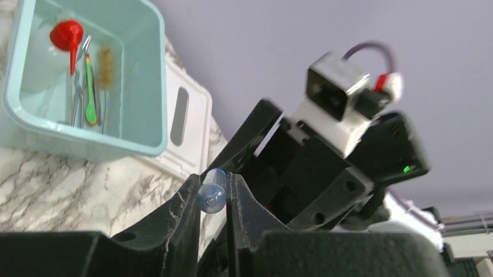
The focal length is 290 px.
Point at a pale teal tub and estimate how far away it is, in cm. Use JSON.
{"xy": [118, 17], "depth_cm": 53.3}
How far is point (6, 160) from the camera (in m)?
0.40
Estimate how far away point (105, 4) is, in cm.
50.3
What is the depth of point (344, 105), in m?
0.21
